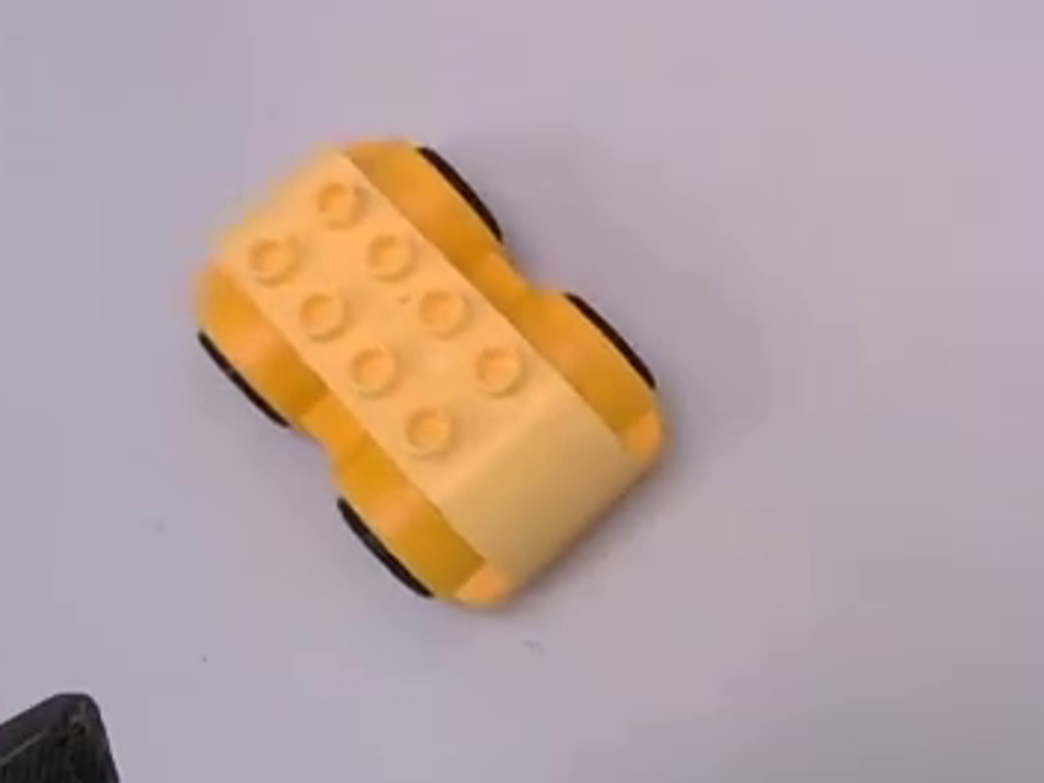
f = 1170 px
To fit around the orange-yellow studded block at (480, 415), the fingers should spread fifty-one millimetres.
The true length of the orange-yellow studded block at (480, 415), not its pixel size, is eighty-seven millimetres.
